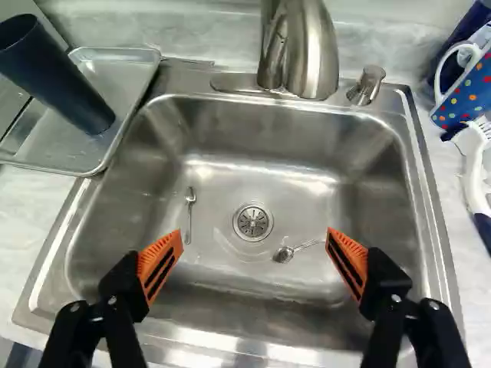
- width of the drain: 4.2 inches
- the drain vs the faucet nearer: The faucet
